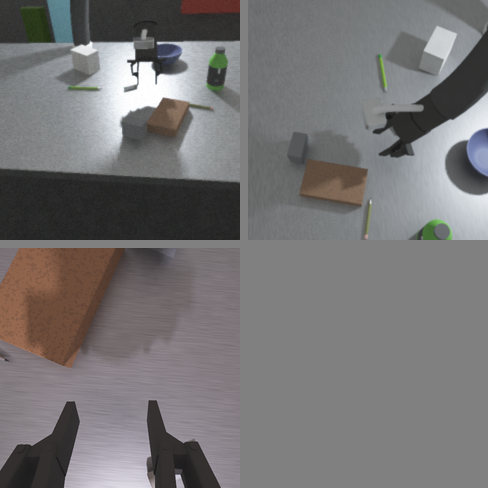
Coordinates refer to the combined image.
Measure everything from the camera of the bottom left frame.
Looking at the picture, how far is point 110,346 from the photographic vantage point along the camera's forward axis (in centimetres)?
19.1

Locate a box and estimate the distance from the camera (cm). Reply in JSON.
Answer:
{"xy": [50, 299], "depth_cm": 17.0}

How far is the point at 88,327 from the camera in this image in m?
0.19

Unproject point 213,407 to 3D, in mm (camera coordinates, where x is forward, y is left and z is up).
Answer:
(181, -98, -42)

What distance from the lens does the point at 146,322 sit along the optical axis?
19.2 cm

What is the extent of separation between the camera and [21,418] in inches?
7.36

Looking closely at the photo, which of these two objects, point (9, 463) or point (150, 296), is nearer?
point (9, 463)

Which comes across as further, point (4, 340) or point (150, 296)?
point (150, 296)

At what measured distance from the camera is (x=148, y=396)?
18.5cm

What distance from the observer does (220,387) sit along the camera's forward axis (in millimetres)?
183

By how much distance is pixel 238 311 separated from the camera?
0.19 metres

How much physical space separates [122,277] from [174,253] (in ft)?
0.20

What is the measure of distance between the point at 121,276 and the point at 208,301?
100 mm

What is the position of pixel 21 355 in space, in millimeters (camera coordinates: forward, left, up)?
(193, 105, 13)

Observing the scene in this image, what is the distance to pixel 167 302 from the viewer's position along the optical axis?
19.4 cm

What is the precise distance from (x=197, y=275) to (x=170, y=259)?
35mm

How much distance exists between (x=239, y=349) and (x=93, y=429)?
0.18 m
